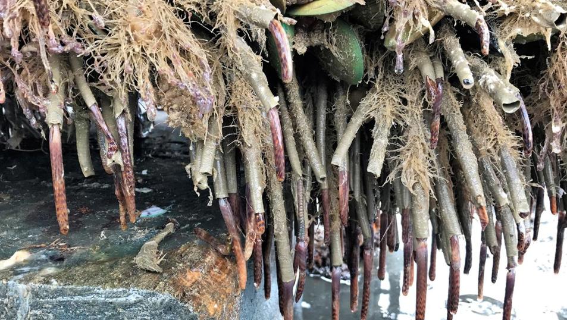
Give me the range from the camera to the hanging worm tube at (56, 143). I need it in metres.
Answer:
Roughly 0.499 m
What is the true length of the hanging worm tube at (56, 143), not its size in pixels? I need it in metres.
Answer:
Roughly 0.180 m
